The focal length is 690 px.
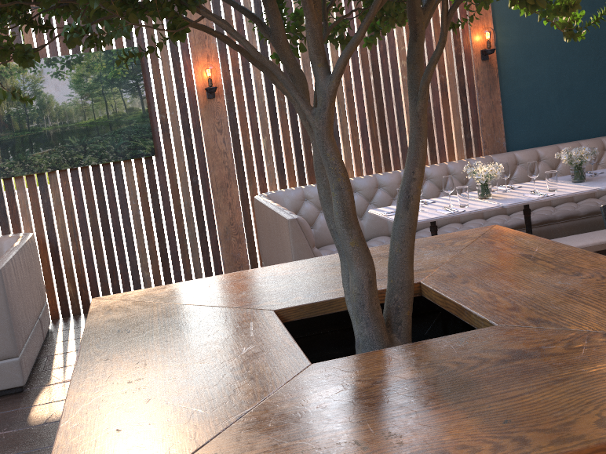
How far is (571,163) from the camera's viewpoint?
19.2 feet

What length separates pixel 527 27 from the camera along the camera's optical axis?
6.99 meters

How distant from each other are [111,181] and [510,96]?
4.03m

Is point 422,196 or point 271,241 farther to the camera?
point 422,196

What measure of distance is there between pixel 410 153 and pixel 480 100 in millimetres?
5208

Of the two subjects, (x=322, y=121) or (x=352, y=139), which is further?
(x=352, y=139)

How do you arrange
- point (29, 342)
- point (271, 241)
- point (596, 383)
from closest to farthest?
point (596, 383)
point (29, 342)
point (271, 241)

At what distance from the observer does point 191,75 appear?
625cm

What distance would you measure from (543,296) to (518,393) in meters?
0.66

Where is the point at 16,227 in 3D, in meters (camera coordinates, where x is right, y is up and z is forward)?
(-2.56, 0.00, 6.09)

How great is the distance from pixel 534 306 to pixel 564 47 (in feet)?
19.2

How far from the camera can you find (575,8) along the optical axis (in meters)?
2.43

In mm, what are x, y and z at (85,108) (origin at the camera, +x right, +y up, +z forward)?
(-1926, 1049, 6015)

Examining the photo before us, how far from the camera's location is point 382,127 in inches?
266

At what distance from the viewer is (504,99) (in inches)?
277

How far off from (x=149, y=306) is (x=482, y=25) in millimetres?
5375

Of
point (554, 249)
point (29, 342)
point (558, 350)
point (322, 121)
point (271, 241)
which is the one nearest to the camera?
point (558, 350)

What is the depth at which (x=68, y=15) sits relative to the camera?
2714mm

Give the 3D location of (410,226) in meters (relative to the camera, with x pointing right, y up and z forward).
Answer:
(0.31, 0.00, 2.05)

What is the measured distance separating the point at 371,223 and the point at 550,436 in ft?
17.1

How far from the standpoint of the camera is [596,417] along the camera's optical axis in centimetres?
138

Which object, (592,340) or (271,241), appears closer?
(592,340)

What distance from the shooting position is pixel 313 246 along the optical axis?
16.3 feet
